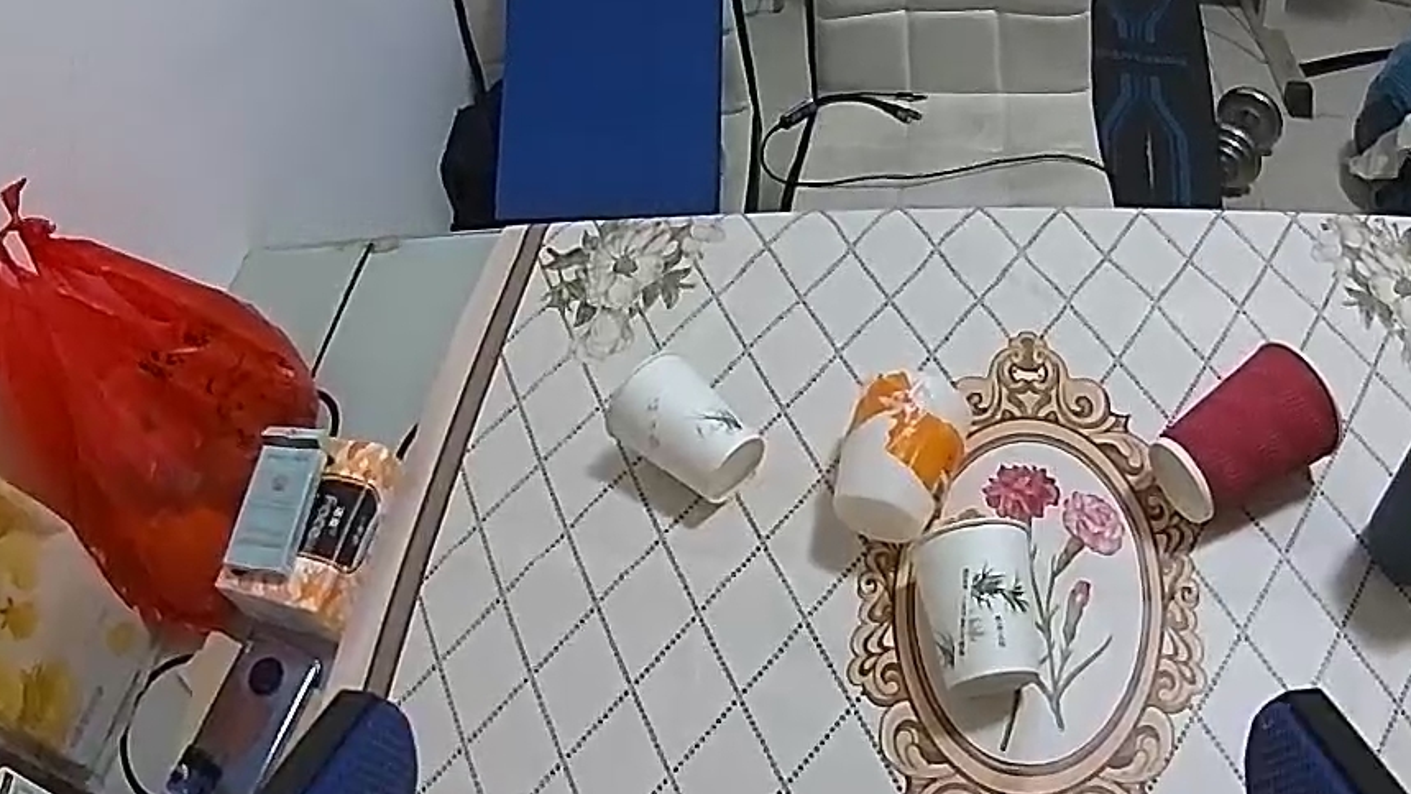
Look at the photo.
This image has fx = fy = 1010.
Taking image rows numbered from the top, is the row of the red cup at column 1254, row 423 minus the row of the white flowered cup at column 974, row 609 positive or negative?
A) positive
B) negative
B) negative
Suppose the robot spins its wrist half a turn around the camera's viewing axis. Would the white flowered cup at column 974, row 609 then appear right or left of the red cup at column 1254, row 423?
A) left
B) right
B) right
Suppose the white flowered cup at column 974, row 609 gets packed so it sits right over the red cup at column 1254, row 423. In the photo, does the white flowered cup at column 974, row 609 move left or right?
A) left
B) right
B) right
